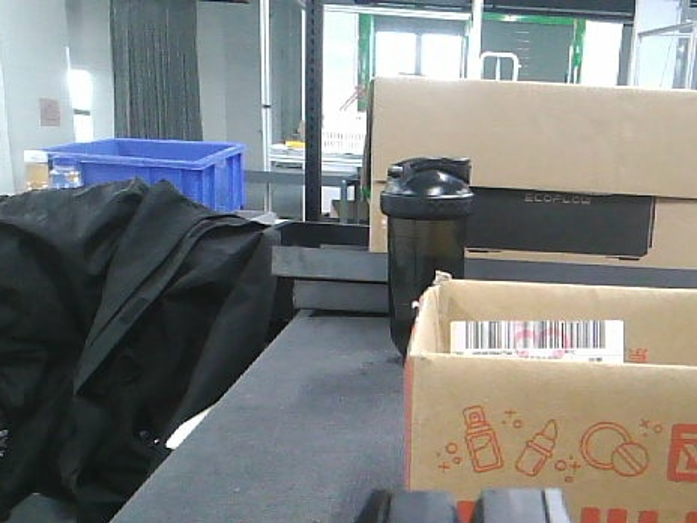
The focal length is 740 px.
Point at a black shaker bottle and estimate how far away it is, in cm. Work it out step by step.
Position in the image: (427, 248)
Endpoints: (388, 256), (463, 256)
Apparent size = 463 - 388 = 75 px
Physical size ≈ 7.5 cm
Depth = focal length · physical size / apparent size = 740 · 7.5 / 75 = 74.0 cm
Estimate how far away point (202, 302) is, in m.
1.063
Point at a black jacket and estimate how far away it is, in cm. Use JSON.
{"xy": [108, 331], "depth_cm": 104.5}
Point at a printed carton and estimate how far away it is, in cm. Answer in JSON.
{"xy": [664, 498], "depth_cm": 26.5}
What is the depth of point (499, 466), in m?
0.268
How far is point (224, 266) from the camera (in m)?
1.050
